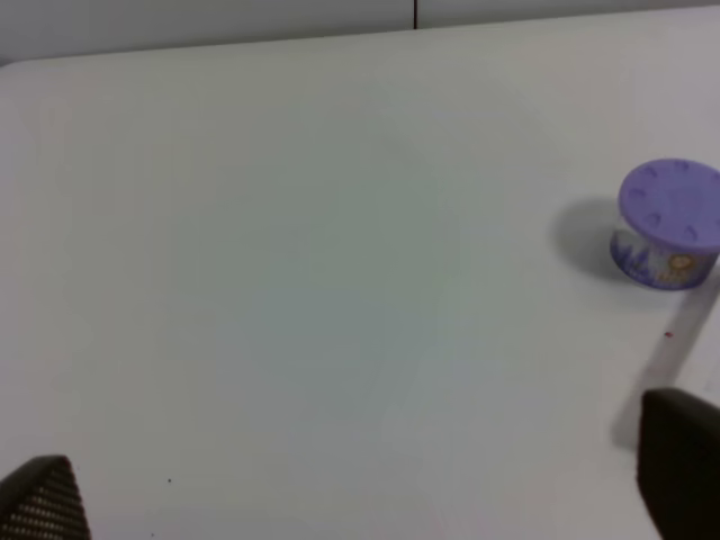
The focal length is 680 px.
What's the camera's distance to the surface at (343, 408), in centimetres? 40.6
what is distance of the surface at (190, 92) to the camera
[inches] 24.6
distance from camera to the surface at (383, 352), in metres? 0.431
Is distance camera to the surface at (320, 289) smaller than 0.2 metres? no
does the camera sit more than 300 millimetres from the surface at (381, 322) yes
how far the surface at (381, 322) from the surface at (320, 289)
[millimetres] 51
